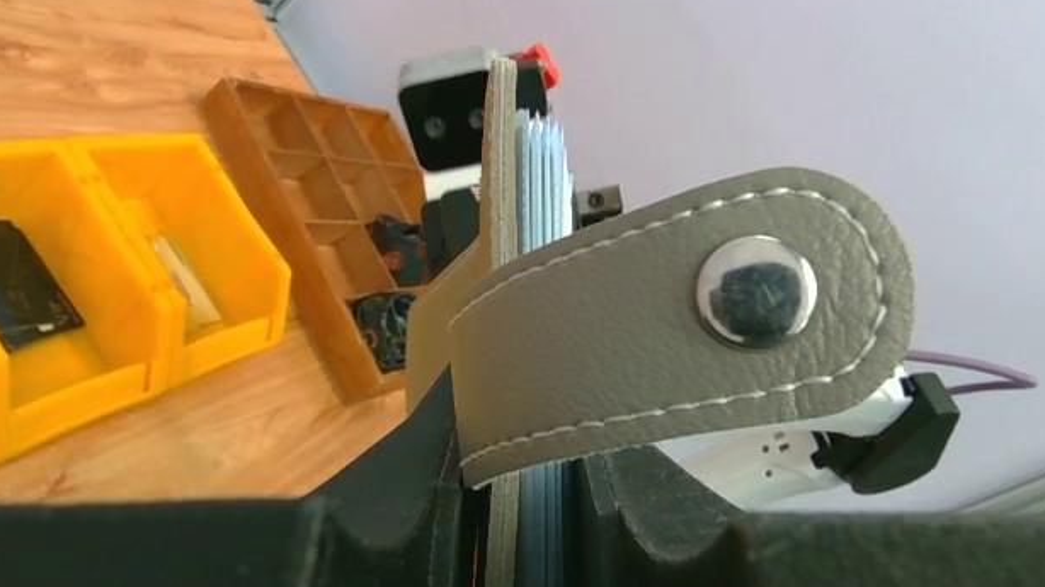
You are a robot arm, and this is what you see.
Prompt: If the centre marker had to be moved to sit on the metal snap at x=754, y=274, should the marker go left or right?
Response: right

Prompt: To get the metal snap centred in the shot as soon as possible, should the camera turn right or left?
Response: right

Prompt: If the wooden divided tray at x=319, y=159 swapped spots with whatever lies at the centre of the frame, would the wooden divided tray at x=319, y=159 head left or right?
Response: right

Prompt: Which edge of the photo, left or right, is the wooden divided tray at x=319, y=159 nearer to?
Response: left

